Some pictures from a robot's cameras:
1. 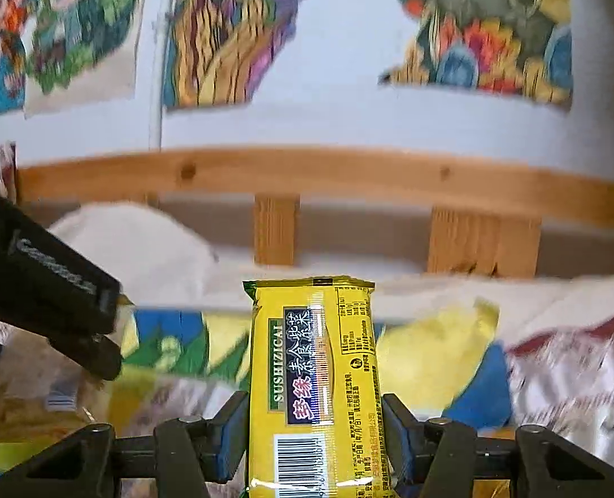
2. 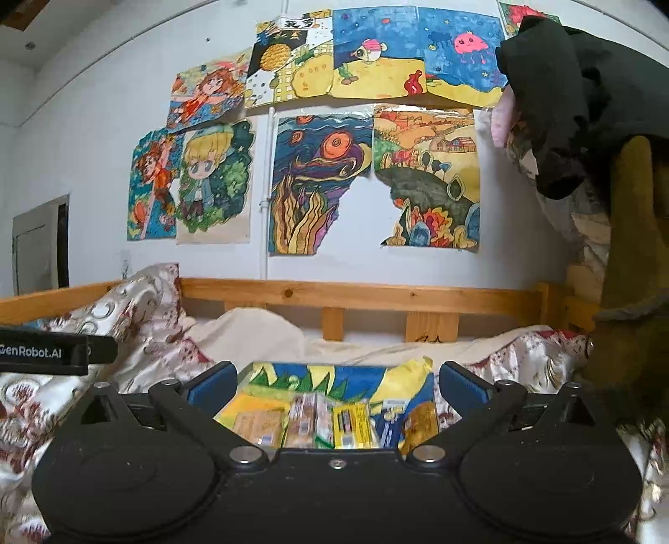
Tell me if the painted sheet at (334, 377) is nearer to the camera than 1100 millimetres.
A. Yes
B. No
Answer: A
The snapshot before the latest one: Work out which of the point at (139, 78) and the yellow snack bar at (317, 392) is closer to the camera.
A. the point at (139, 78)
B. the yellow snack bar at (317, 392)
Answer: B
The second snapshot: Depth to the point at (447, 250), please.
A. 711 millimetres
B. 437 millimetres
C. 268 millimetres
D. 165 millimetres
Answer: A
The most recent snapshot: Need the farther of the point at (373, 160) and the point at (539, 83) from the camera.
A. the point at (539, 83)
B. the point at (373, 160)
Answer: B
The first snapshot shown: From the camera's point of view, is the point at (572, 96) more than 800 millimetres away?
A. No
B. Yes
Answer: A
